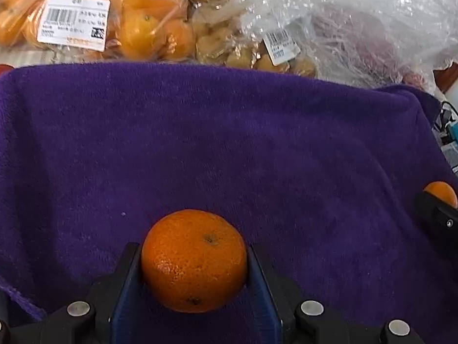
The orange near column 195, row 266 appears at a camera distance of 9.9 centimetres.
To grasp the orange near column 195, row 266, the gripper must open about 3.9 centimetres.
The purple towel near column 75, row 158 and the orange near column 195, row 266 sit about 8.6 centimetres from each other.
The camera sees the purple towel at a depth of 14.6 centimetres.
